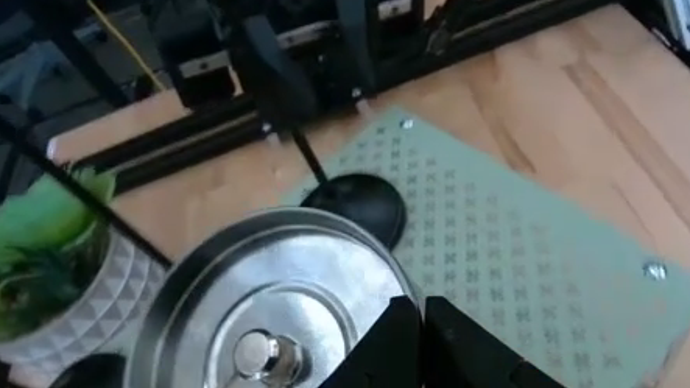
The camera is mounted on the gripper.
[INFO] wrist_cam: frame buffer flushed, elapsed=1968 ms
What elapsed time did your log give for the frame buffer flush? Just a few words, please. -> 1968 ms
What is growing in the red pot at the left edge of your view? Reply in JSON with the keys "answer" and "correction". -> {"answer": "a green leafy plant", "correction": "the pot is white, not red"}
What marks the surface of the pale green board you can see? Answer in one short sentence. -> It is covered in rows of small, dark, repeated marks.
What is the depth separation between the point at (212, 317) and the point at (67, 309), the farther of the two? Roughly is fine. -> Around 0.2 m.
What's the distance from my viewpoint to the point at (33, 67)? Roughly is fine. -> Around 2.9 m.
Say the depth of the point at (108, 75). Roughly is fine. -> Around 2.3 m.
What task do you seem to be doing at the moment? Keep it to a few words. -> Handling a round metal lid or container
